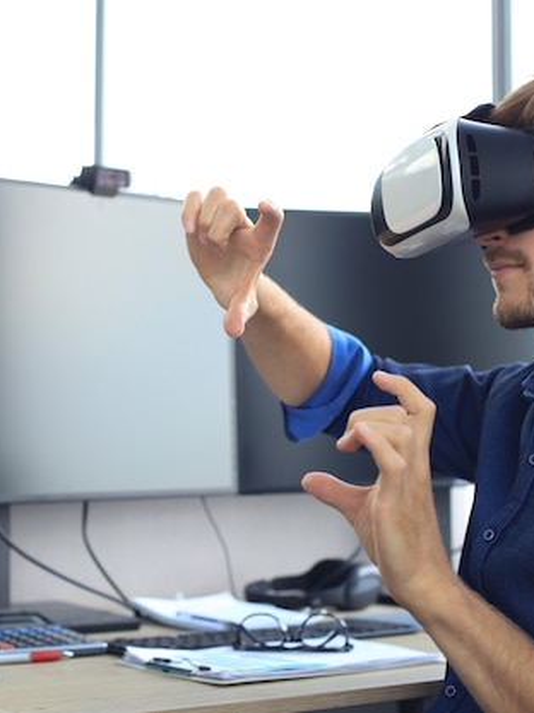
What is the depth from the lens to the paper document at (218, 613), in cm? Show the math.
Edges: (154, 621), (303, 612)
Actual size across the line of sight: about 20.0 cm
Size in the image = sqrt((303 - 154)^2 + (621 - 612)^2) = 149 px
Focal length: about 1310 px
Distance = focal length * actual size / size in the image = 1310 * 20.0 / 149 = 175.8 cm
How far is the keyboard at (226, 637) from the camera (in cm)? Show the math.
Edges: (107, 645), (412, 624)
Actual size across the line of sight: about 36.4 cm
Size in the image = sqrt((412 - 107)^2 + (645 - 624)^2) = 306 px
Distance = focal length * actual size / size in the image = 1310 * 36.4 / 306 = 155.8 cm
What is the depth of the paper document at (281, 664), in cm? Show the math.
Edges: (124, 662), (436, 654)
Actual size across the line of sight: about 33.4 cm
Size in the image = sqrt((436 - 124)^2 + (662 - 654)^2) = 312 px
Distance = focal length * actual size / size in the image = 1310 * 33.4 / 312 = 140.2 cm
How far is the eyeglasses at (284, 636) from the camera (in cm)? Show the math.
Edges: (234, 629), (349, 631)
Actual size across the line of sight: about 13.7 cm
Size in the image = sqrt((349 - 234)^2 + (631 - 629)^2) = 115 px
Distance = focal length * actual size / size in the image = 1310 * 13.7 / 115 = 156.1 cm
